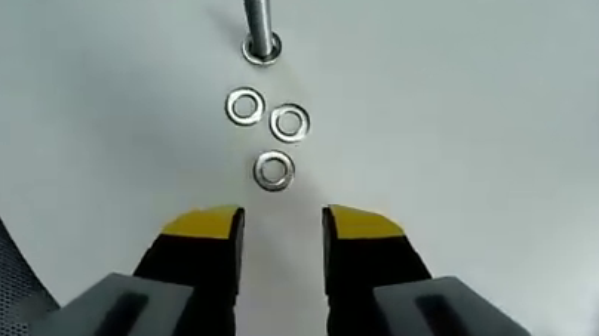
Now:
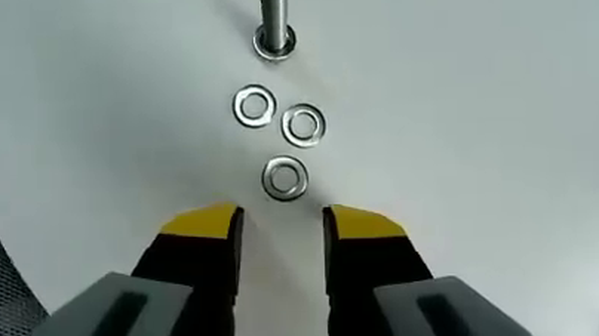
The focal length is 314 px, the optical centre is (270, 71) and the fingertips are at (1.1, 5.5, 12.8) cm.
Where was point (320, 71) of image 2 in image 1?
[304, 74]
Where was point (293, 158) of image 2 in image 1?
[281, 152]
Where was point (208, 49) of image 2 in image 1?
[201, 56]
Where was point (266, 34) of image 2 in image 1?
[253, 42]
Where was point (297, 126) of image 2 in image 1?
[284, 123]
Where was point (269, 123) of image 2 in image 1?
[258, 121]
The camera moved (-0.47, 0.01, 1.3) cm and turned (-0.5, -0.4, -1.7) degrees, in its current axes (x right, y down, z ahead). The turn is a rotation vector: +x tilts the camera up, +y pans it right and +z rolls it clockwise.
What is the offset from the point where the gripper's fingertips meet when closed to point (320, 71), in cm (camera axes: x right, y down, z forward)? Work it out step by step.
Match in image 1: (304, 74)
Lens distortion: small
With the camera's turn undone = (304, 74) rotated by (0.5, 0.4, 1.7) degrees = (306, 72)
Disparity in x = 306 - 320 = -14 px
Pixels from centre = 306 - 270 = 36 px
Depth = (focal length · move right - pixels from centre · move ahead) / disparity = (314 · (-0.47) - 36 · 1.3) / (-14) = (-147.58 - 46.8) / (-14) = -194.38 / (-14) = 13.9 cm
Right of the camera = (x - centre x) · depth / focal length = (320 - 270) · 13.9 / 314 = 2.2 cm
Down from the camera = (y - centre y) · depth / focal length = (71 - 71) · 13.9 / 314 = 0.0 cm
Offset = (right, down, depth) - fingertips = (2.2, 0.0, 13.9) - (1.1, 5.5, 12.8) = (1.1, -5.5, 1.1) cm
Between the fingers? no
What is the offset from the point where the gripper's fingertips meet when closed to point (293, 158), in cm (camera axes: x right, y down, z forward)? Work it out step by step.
Match in image 1: (281, 152)
Lens distortion: small
With the camera's turn undone = (281, 152) rotated by (0.5, 0.4, 1.7) degrees = (281, 149)
Disparity in x = 281 - 293 = -12 px
Pixels from centre = 281 - 270 = 11 px
Depth = (focal length · move right - pixels from centre · move ahead) / disparity = (314 · (-0.47) - 11 · 1.3) / (-12) = (-147.58 - 14.3) / (-12) = -161.88 / (-12) = 13.5 cm
Right of the camera ≈ 1.0 cm
Down from the camera ≈ 3.9 cm
Offset = (right, down, depth) - fingertips = (1.0, 3.9, 13.5) - (1.1, 5.5, 12.8) = (-0.1, -1.6, 0.7) cm
Between the fingers? maybe
